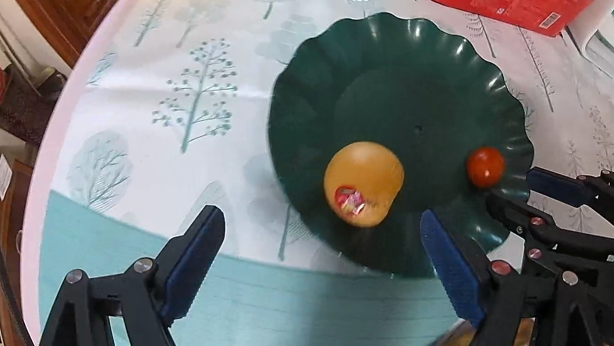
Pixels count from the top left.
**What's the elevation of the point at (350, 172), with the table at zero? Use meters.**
0.050 metres

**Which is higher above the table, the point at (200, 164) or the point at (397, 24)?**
the point at (397, 24)

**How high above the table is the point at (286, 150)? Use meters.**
0.020 metres

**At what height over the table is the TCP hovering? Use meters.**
0.076 metres

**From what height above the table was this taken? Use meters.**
0.209 metres

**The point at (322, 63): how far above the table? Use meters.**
0.017 metres

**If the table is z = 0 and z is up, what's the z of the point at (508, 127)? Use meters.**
0.018 metres

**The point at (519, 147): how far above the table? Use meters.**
0.021 metres

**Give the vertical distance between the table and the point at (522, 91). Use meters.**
0.000 metres

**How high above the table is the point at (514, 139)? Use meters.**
0.019 metres

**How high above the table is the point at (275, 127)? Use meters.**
0.024 metres

